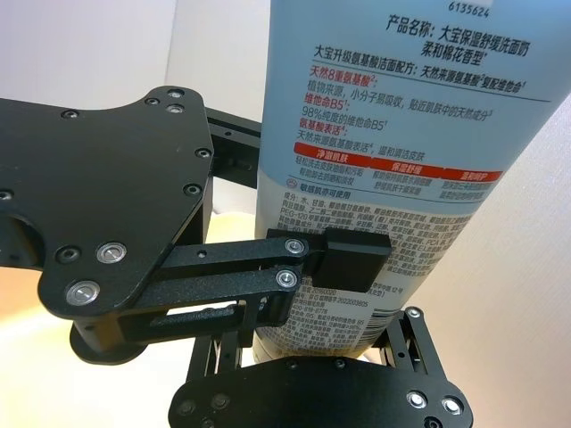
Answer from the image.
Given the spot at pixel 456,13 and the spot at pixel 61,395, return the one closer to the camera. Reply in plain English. Pretty sure it's the spot at pixel 456,13.
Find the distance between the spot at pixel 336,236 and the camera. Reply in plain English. It's roughly 0.095 m from the lens.
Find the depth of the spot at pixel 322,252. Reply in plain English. Looks like 0.096 m.
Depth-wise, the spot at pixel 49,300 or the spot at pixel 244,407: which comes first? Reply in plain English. Looks like the spot at pixel 49,300.
